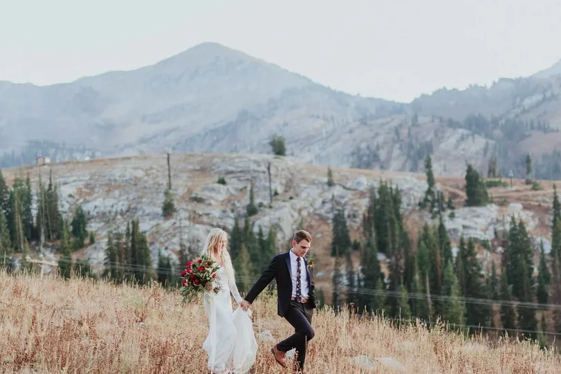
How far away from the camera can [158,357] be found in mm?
7877

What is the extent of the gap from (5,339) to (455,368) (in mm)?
7186

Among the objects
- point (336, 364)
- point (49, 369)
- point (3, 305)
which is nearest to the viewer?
point (49, 369)

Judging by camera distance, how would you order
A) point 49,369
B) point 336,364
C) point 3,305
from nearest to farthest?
point 49,369 → point 336,364 → point 3,305

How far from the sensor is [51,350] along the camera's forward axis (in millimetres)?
7823

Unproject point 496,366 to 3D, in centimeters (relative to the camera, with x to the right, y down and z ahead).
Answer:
(386, 321, 1008)

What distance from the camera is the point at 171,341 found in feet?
28.2

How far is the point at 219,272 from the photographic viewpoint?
805 cm

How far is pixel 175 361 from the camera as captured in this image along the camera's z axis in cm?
770

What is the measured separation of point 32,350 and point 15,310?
2.62 meters

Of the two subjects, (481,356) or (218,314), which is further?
(481,356)

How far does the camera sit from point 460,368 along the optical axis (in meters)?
9.73

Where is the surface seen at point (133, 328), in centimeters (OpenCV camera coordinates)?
(-247, 237, 943)

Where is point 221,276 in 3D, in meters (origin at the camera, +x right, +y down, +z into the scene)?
(-0.84, 1.27, 8.04)

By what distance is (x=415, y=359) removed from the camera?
33.3 ft

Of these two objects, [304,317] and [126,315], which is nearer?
[304,317]

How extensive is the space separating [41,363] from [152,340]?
165cm

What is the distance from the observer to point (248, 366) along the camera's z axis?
7825mm

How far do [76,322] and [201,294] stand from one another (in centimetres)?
297

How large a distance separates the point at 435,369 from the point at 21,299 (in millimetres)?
7872

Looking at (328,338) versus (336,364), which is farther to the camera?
(328,338)

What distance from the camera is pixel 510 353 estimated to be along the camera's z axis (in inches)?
446

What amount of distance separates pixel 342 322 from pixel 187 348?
4.79 m
